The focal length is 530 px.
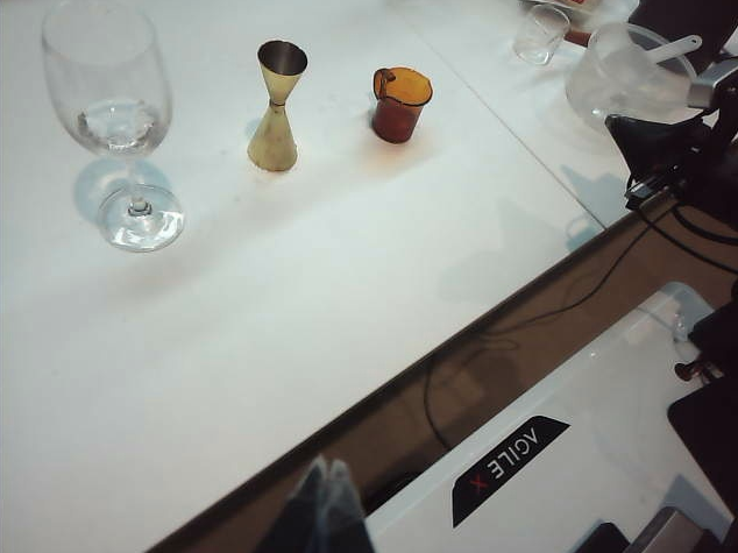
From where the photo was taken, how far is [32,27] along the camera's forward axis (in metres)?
0.588

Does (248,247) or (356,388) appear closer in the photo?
(356,388)

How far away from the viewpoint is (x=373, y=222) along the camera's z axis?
0.559m

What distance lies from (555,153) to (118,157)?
510 mm

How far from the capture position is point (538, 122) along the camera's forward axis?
0.693m

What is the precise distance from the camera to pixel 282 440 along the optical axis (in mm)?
434

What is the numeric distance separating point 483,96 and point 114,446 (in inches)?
22.83

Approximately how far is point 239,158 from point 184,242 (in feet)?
0.380

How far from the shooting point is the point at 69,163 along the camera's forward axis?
20.32 inches

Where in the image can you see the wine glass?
(113,113)

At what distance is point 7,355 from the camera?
422 millimetres

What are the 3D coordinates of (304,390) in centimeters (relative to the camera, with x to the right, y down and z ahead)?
(-5.6, 9.9, 45.7)

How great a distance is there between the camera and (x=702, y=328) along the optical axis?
1.849 feet

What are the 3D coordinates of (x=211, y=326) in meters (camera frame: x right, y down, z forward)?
(-0.139, 0.044, 0.467)

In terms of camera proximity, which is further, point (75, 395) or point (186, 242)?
point (186, 242)

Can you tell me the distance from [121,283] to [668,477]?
20.90 inches

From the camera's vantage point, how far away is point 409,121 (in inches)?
23.50

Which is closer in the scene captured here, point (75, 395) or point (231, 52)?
point (75, 395)
